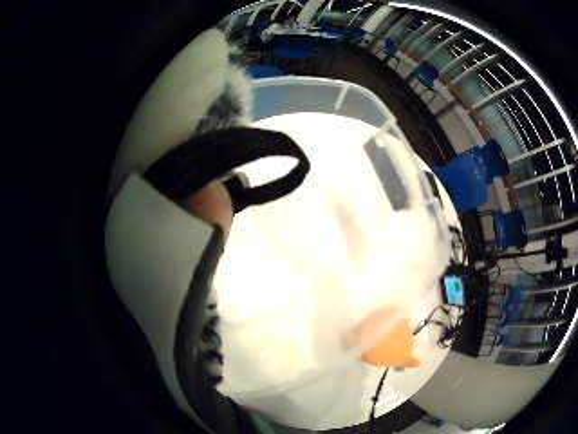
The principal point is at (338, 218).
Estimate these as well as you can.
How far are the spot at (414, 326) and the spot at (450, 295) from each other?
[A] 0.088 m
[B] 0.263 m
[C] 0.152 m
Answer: [C] 0.152 m
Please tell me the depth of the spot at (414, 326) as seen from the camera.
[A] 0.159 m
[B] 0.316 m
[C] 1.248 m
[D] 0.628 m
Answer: [B] 0.316 m
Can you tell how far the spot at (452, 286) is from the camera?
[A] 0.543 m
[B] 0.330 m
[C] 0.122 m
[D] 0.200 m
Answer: [B] 0.330 m
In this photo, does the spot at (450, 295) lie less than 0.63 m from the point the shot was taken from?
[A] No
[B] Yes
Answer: [B] Yes
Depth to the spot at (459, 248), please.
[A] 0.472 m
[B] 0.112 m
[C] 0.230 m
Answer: [A] 0.472 m
